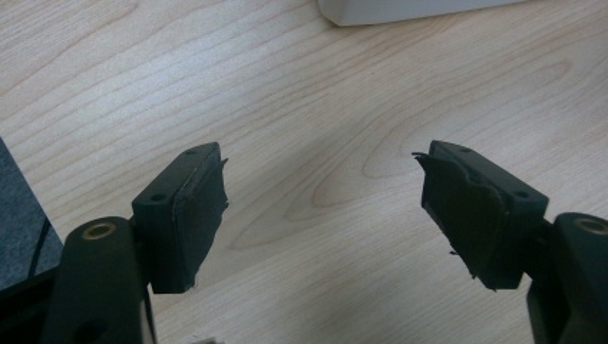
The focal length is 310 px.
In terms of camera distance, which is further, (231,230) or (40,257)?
(40,257)

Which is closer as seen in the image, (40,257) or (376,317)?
(376,317)

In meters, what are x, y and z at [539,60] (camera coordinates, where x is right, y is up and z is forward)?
(0.126, 0.060, 0.165)

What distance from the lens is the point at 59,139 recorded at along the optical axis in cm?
14.8

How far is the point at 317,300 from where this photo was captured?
0.519ft

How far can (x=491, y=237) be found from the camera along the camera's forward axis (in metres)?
0.076

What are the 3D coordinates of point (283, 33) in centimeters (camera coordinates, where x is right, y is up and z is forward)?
(-1.1, 6.9, 15.5)

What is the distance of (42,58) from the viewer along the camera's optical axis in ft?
0.483

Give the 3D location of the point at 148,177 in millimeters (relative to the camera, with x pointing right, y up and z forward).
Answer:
(-76, -2, 152)

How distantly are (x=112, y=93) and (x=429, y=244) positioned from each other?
176 millimetres

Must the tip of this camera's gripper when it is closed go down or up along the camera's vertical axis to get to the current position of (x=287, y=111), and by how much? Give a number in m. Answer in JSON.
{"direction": "up", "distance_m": 0.026}

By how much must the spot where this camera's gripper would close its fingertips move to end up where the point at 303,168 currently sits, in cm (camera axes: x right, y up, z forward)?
(-0.5, -0.3, 4.9)

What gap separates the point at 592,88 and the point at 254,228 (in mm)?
197

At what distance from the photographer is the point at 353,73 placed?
0.158 meters

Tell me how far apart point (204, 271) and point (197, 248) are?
0.258 ft

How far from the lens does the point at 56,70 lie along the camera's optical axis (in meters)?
0.148

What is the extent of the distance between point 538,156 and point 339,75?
11.6cm

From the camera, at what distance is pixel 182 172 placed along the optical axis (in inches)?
3.42

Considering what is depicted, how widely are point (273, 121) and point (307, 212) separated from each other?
0.161 ft

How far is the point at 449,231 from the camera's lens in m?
0.095

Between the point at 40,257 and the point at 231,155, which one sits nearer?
the point at 231,155

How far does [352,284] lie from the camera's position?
0.160 metres

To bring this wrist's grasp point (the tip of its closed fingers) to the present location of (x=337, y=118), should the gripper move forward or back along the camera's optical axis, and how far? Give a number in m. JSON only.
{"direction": "forward", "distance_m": 0.050}

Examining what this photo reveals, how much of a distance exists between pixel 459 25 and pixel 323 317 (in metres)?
0.168

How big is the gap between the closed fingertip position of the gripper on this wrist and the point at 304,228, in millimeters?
60
